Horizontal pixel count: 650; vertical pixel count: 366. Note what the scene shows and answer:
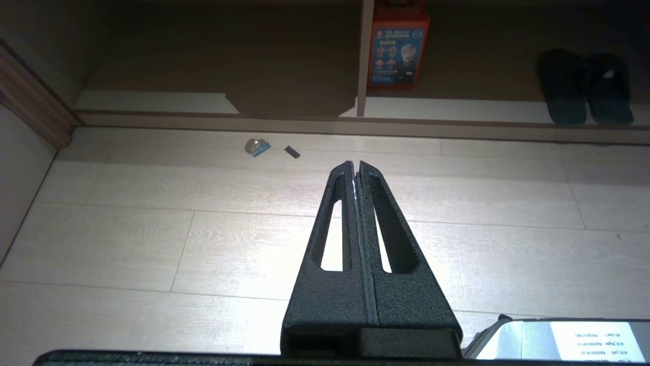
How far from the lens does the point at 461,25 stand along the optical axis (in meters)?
1.019

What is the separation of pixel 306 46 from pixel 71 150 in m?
0.743

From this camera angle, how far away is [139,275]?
2.439 feet

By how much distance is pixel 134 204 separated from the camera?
0.837 metres

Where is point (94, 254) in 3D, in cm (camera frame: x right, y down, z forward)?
(-55.0, 16.2, 77.6)

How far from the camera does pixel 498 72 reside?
0.918 metres

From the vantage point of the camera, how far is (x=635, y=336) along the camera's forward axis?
0.418 metres

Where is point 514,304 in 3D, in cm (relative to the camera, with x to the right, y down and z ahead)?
(39.6, 24.8, 68.2)

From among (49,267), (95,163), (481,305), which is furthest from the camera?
(95,163)

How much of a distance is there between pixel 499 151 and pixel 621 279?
0.385 meters

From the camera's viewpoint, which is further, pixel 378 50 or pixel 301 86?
pixel 301 86

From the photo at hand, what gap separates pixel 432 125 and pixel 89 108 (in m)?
0.944

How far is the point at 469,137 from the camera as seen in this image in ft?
2.934

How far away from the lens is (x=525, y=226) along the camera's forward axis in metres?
0.770

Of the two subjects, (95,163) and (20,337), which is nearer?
(20,337)

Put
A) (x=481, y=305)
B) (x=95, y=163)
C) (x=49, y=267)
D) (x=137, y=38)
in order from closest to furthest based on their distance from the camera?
(x=481, y=305) → (x=49, y=267) → (x=95, y=163) → (x=137, y=38)

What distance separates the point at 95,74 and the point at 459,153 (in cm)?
107.9

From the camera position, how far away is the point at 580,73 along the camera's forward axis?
87.1 centimetres

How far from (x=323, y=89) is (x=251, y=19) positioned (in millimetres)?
394

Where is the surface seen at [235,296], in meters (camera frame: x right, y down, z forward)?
(-0.193, 0.238, 0.708)

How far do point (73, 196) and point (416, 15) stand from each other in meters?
0.971

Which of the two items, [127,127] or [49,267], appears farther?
[127,127]

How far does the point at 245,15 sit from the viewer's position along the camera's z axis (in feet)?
3.523
